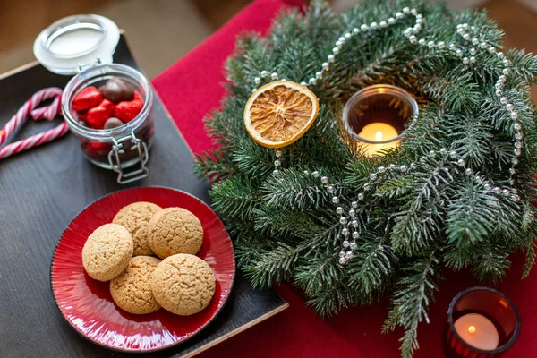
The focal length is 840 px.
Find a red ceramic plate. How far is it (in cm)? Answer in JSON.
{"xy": [97, 294], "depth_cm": 81.1}
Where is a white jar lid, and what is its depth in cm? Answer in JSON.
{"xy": [76, 43], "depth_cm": 93.5}
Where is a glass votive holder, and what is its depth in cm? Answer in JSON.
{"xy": [379, 116], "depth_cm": 87.0}
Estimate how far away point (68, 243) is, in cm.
83.3
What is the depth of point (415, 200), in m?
0.755
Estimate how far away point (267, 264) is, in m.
0.791
